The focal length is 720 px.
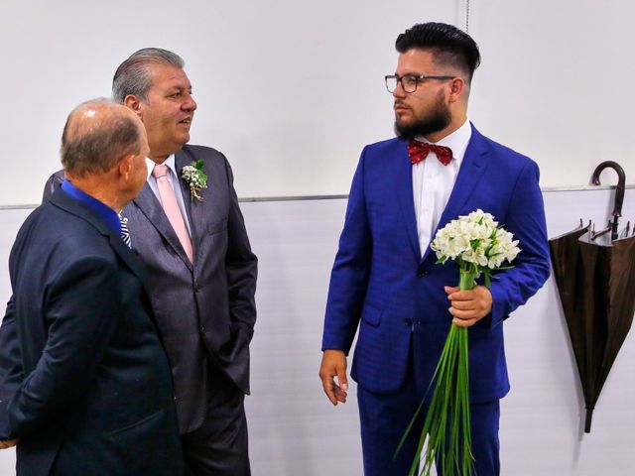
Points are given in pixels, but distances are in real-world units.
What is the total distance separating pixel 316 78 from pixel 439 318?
117 cm

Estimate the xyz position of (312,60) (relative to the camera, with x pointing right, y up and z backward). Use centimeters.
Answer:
(-2, 69, -280)

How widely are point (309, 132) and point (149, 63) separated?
796 millimetres

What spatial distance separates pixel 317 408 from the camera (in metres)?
3.04

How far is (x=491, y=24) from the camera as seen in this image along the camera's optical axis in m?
2.82

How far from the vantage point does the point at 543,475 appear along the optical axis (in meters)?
3.11

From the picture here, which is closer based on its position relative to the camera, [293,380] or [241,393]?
[241,393]

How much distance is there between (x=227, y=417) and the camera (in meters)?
2.41

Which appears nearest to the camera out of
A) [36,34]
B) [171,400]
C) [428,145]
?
[171,400]

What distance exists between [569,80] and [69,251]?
6.95 feet

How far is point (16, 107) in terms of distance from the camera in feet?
9.17

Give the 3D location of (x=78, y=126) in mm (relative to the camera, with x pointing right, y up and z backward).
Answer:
(-557, 260, -1684)

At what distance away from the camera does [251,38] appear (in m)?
2.78

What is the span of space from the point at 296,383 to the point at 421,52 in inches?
59.6

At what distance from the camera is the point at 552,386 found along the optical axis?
303 centimetres

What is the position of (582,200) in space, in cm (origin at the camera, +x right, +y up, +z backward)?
(107, 15, -291)

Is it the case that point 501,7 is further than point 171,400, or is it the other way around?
point 501,7

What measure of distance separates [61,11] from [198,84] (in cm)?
58

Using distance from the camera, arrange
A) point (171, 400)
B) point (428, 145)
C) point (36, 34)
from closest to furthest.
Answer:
point (171, 400), point (428, 145), point (36, 34)

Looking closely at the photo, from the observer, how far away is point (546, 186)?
294cm

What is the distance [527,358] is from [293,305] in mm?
1000

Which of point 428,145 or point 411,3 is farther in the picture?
point 411,3

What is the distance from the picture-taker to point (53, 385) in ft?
5.27
